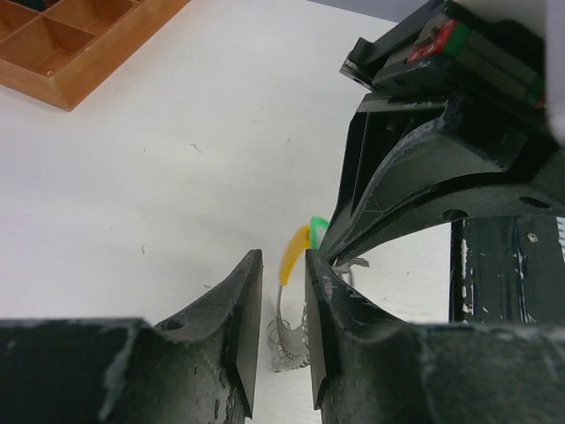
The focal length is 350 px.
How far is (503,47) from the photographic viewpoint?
3.02 inches

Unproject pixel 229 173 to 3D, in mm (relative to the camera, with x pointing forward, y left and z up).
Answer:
(391, 67, 43)

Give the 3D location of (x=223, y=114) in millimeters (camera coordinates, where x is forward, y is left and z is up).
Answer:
(435, 81, 122)

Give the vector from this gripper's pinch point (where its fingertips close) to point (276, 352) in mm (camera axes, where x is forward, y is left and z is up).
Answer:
(152, 7, -105)

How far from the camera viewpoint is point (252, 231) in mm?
357

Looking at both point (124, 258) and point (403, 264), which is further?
point (403, 264)

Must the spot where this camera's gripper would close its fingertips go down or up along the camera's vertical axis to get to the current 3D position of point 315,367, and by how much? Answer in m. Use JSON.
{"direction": "down", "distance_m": 0.028}

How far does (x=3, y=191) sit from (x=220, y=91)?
0.27 m

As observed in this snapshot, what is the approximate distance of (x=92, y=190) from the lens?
0.36 metres

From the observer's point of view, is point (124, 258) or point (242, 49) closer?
point (124, 258)

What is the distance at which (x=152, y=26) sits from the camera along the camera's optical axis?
1.607ft

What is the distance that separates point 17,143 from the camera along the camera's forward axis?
0.38m

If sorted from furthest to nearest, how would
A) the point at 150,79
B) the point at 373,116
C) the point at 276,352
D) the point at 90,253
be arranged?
1. the point at 150,79
2. the point at 90,253
3. the point at 276,352
4. the point at 373,116

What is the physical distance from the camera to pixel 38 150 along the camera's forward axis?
1.249 feet

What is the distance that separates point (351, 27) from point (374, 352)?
61.3 cm

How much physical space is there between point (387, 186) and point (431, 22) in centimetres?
5.4

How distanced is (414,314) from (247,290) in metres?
0.28

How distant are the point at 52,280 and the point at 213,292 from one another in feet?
0.96

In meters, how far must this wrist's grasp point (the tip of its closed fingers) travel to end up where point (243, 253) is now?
0.20

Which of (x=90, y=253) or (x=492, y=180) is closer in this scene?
(x=492, y=180)

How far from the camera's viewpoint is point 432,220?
13.3cm

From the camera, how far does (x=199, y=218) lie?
0.36 metres

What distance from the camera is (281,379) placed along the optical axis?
291 mm

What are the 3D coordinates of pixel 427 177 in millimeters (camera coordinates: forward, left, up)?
(109, -44, 11)

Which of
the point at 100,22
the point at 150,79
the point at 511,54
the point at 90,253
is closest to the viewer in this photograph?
the point at 511,54

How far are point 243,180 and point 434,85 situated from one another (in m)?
0.31

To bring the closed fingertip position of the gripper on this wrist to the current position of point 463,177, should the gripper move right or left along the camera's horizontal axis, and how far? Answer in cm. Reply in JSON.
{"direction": "right", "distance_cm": 5.6}
